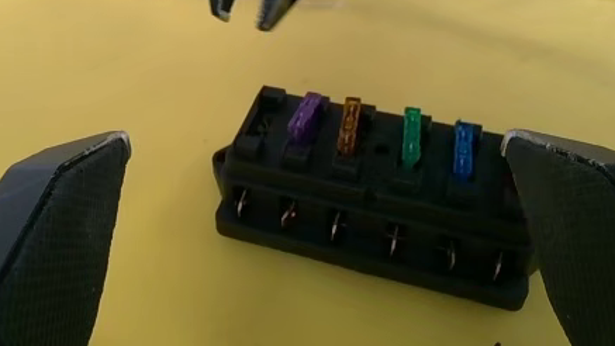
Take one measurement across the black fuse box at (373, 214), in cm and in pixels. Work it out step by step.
Actual span ≈ 5.0 cm
Edge pixels: (359, 271), (399, 116)
Apparent span = √((399 - 359)² + (271 - 116)²) = 160 px
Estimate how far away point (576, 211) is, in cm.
8.1
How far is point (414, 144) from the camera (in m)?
0.160
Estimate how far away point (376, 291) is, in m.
0.165
